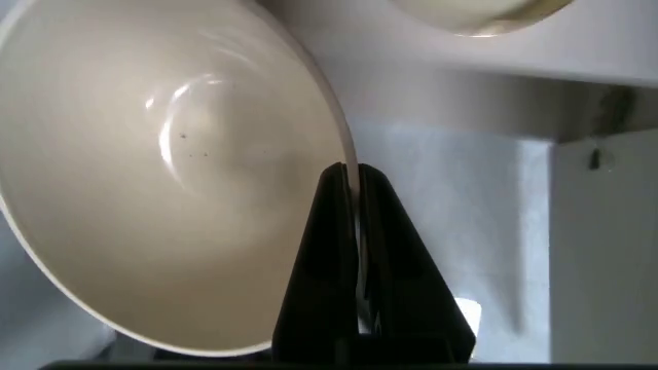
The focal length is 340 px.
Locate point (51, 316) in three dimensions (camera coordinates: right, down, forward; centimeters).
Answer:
(-53.2, 25.8, 64.2)

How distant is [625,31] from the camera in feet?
0.755

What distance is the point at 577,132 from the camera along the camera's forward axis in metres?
0.427

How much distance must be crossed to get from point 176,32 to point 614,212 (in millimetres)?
439

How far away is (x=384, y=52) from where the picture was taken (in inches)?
10.12

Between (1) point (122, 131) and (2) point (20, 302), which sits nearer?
(1) point (122, 131)

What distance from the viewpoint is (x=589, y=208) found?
15.76 inches

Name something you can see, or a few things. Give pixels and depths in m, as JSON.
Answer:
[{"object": "bowl", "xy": [176, 154], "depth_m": 0.170}]

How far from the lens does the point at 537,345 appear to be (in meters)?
0.617

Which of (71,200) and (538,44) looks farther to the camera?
(538,44)

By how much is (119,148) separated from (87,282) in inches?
2.41

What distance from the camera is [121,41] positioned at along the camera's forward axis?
0.139m

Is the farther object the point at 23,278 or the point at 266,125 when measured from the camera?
the point at 23,278

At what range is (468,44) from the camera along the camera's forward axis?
0.812ft

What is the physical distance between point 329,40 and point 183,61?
141mm

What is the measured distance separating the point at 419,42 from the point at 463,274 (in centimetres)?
50.9

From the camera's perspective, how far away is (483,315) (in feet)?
2.069

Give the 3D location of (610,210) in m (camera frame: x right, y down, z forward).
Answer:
(0.307, 0.031, 0.365)
